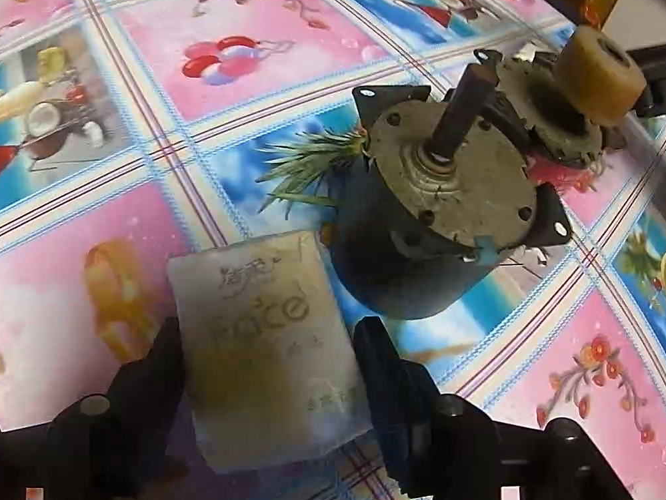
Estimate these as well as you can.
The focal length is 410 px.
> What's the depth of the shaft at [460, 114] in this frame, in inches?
Roughly 3.5 inches
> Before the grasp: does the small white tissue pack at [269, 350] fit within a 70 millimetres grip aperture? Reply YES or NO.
YES
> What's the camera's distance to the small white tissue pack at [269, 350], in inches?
Roughly 3.8 inches
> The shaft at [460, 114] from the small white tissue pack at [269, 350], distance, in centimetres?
Roughly 7.3 centimetres
